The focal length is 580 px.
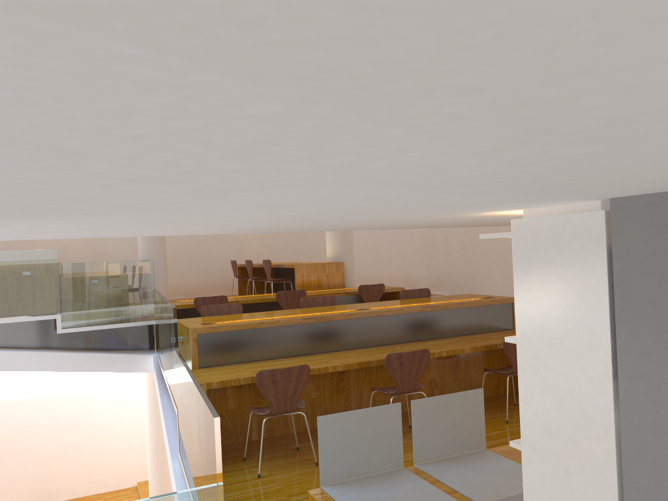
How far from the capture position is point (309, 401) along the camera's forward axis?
4735 millimetres

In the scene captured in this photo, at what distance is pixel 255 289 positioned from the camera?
10.5 metres

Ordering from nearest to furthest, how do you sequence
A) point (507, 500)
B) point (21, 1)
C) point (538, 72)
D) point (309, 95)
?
point (21, 1) → point (538, 72) → point (309, 95) → point (507, 500)

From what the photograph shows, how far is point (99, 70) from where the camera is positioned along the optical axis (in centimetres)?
31

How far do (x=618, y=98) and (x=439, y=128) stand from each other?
5.5 inches

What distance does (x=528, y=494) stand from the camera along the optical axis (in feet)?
5.77

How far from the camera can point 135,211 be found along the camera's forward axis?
119cm

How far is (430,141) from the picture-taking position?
562mm

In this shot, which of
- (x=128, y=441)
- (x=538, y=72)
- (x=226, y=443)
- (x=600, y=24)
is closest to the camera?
(x=600, y=24)

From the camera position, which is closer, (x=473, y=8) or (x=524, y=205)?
(x=473, y=8)

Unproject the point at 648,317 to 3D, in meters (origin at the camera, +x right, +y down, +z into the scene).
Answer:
(0.74, 0.16, 1.36)

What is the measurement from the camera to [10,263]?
21.5 feet

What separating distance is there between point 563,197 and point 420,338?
4.02m

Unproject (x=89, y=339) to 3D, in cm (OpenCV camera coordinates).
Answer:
(-303, 110, 716)

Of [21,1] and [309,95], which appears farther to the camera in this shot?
[309,95]

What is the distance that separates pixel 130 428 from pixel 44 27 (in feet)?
37.7

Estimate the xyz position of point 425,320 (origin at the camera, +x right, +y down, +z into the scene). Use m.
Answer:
(0.83, 0.64, 5.27)

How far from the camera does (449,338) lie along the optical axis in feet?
17.3

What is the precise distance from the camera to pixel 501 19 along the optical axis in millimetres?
265

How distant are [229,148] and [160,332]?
231 inches

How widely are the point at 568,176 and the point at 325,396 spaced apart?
4126 mm

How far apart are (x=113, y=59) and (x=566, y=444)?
165 cm

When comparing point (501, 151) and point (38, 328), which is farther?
point (38, 328)
